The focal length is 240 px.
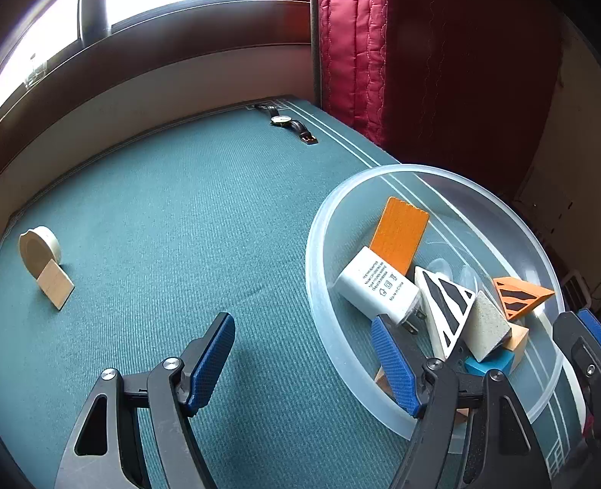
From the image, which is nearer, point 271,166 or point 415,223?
point 415,223

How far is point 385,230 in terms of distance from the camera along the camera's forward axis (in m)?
0.145

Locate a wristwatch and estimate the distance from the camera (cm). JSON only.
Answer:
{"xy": [290, 123], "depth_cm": 31.1}

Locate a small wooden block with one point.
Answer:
[56,285]

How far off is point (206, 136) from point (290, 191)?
191 millimetres

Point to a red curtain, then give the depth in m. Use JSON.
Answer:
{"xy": [416, 72], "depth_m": 0.229}

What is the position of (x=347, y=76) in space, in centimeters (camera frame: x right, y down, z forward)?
(7.3, -26.6, 29.8)

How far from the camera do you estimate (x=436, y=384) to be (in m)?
0.059

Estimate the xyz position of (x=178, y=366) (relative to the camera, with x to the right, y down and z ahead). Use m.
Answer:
(-0.044, 0.043, 0.068)

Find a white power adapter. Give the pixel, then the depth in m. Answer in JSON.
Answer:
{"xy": [374, 287], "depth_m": 0.121}

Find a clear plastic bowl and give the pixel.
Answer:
(530, 240)

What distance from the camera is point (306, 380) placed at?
0.371 ft

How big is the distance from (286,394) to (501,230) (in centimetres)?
24.0

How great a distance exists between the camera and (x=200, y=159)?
0.259 meters

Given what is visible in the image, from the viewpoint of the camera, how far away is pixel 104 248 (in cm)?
16.8

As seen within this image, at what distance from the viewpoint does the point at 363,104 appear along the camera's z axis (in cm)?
29.9

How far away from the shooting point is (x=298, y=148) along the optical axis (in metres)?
0.270

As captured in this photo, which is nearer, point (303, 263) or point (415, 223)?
point (415, 223)

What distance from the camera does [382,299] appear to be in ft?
0.386

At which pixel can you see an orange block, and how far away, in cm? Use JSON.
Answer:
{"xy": [400, 234], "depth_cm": 14.1}

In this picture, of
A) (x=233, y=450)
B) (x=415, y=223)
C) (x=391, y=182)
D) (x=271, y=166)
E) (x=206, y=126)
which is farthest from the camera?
(x=206, y=126)

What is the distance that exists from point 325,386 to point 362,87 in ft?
1.185

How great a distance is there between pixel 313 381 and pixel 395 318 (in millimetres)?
56
